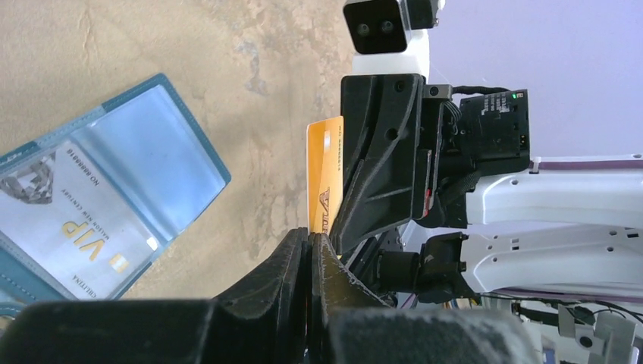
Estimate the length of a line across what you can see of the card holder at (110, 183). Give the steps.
Real size ≈ 10.4 cm
Edges: (58, 128), (137, 278)
Size in the image = √((137 − 58)² + (278 − 128)²) = 170 px
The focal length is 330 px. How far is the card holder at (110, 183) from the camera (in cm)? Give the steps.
Distance from the camera = focal length × real size ÷ size in the image = 330 × 10.4 ÷ 170 = 20.2 cm
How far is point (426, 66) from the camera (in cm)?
23.0
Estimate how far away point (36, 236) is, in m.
0.17
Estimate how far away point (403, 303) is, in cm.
49.6
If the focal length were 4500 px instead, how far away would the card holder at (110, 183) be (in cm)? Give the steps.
Distance from the camera = focal length × real size ÷ size in the image = 4500 × 10.4 ÷ 170 = 275.3 cm
